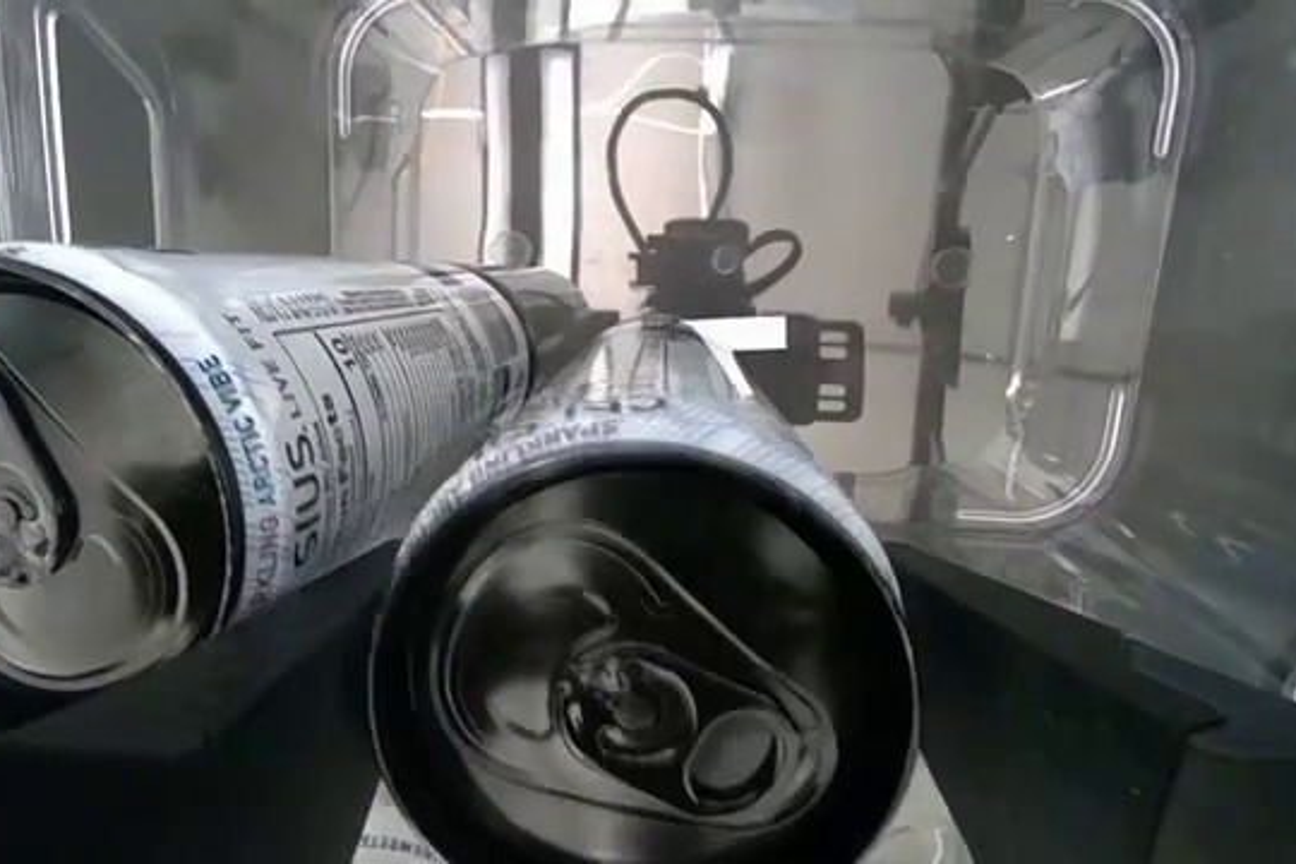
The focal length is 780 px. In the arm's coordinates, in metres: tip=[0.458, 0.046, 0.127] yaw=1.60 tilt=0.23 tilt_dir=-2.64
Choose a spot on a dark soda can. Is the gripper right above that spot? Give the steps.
Dark soda can: at (642, 649)
Going straight down, the gripper lands at: (662, 575)
Offset right in the picture ≈ -0.002 m
Offset up in the picture ≈ 0.004 m
Picture right, in the arm's axes = (cos(yaw), sin(yaw)) = (cos(1.60), sin(1.60)) = (-0.029, 1.000)
Picture up, in the arm's axes = (-sin(yaw), cos(yaw)) = (-1.000, -0.029)
Move = offset right * picture right + offset up * picture up = -0.002 * (-0.029, 1.000) + 0.004 * (-1.000, -0.029) = (-0.004, -0.002) m
Goal = tip + move = (0.458, 0.046) + (-0.004, -0.002) = (0.454, 0.044) m
Distance to move = sqrt((-0.004)^2 + (-0.002)^2) = 0.004 m
Lined up (within 0.02 m)? 0.004 < 0.02, so yes
